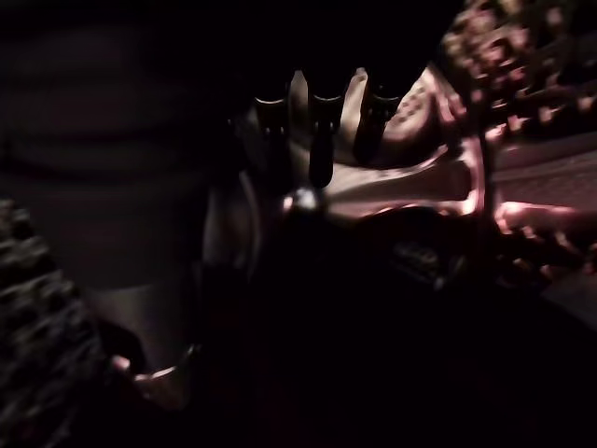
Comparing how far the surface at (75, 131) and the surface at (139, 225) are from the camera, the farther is the surface at (139, 225).
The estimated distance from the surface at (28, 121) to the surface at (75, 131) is 1.3 centimeters.
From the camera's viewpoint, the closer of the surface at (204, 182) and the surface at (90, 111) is the surface at (90, 111).
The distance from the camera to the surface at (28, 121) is 8.4 centimeters.
